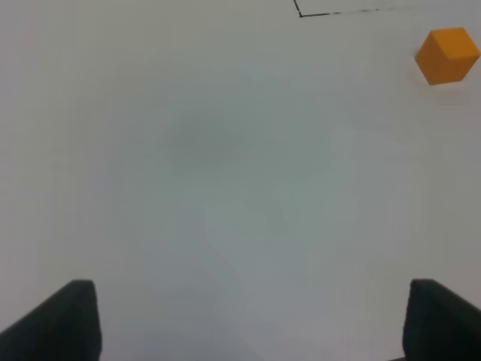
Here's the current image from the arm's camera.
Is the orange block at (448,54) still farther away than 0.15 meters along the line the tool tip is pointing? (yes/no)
Yes.
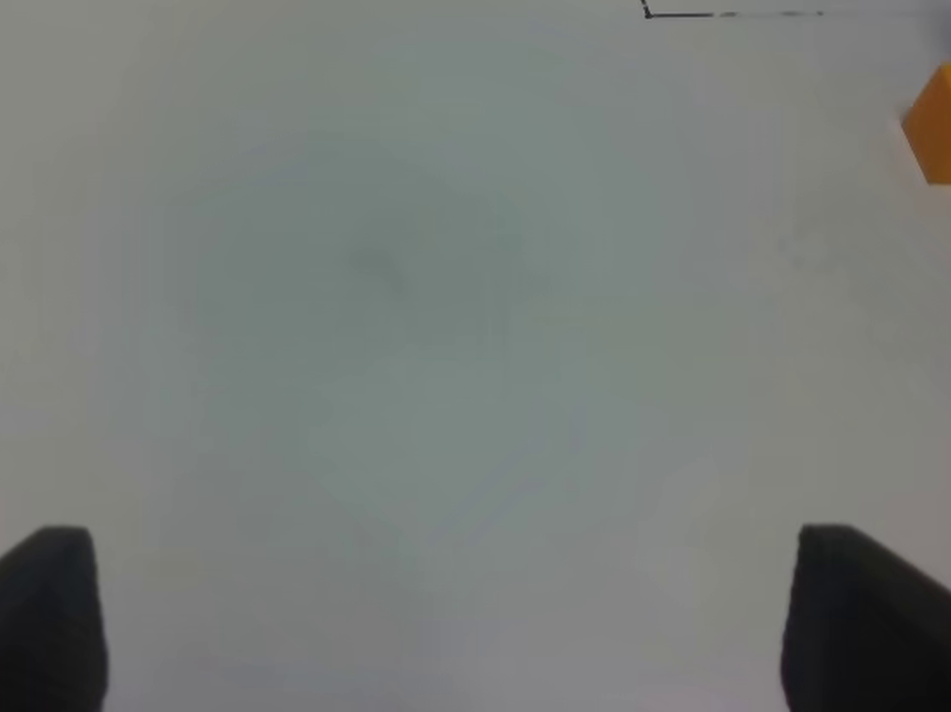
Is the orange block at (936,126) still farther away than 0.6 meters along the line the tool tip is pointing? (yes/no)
No.
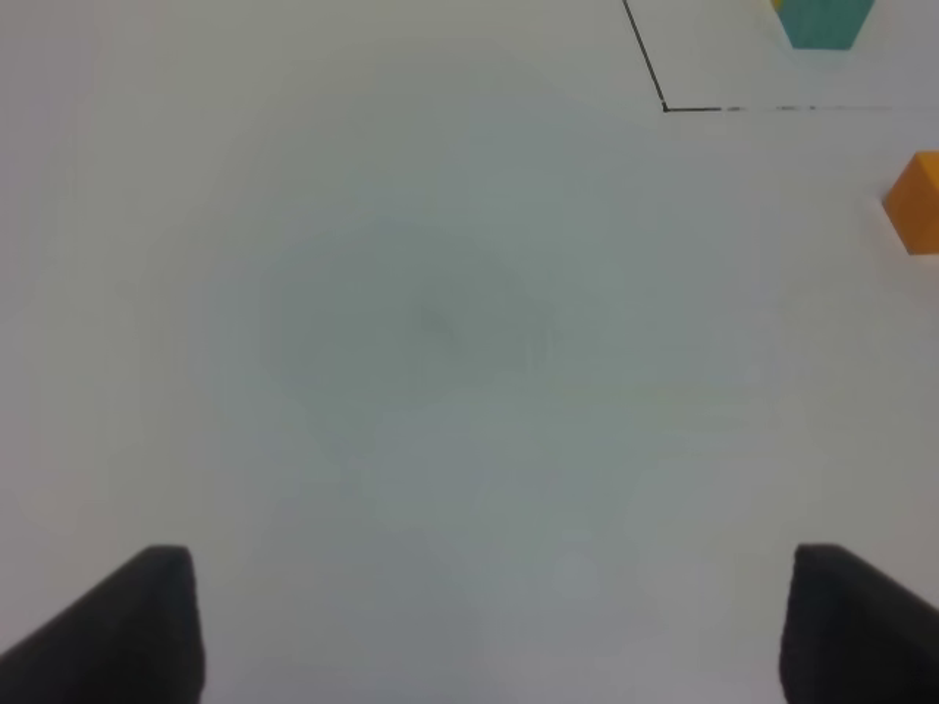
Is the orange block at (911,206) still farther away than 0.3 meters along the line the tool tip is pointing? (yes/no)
Yes.
